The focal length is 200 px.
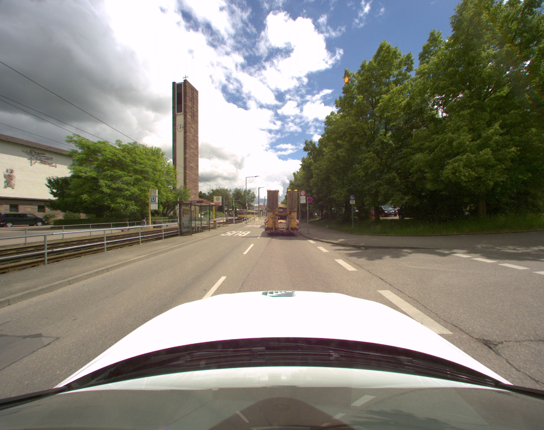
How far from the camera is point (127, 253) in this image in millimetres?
7560

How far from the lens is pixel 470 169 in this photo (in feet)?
26.6

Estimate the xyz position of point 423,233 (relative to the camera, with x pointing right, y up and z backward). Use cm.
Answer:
(802, -104, -1104)

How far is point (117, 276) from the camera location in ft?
17.2

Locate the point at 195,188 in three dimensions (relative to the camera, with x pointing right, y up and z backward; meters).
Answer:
(-21.38, 6.58, -53.85)

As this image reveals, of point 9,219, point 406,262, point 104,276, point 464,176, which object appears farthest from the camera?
point 9,219

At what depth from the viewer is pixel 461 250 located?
7210mm

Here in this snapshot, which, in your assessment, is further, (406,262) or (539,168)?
(539,168)

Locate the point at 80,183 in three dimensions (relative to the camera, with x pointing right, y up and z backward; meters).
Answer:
(-21.08, 3.21, -21.91)

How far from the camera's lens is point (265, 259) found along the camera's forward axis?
7.10m

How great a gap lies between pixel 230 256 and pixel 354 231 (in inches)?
448

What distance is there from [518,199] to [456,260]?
35.7 feet

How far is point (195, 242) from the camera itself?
11526 millimetres

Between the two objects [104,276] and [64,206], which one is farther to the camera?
[64,206]

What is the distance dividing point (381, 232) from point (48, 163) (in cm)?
5831

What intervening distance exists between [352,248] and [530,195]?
1162cm

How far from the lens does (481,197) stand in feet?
39.4

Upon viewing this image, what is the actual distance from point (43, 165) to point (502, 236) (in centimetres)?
6243

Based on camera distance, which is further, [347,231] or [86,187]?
[86,187]

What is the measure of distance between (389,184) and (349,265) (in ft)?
28.3

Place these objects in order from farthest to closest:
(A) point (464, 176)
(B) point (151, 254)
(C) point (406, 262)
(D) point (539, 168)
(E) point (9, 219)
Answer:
(E) point (9, 219) → (D) point (539, 168) → (A) point (464, 176) → (B) point (151, 254) → (C) point (406, 262)

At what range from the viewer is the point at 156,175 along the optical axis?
2706 cm

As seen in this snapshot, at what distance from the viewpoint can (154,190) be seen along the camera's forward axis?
2331cm
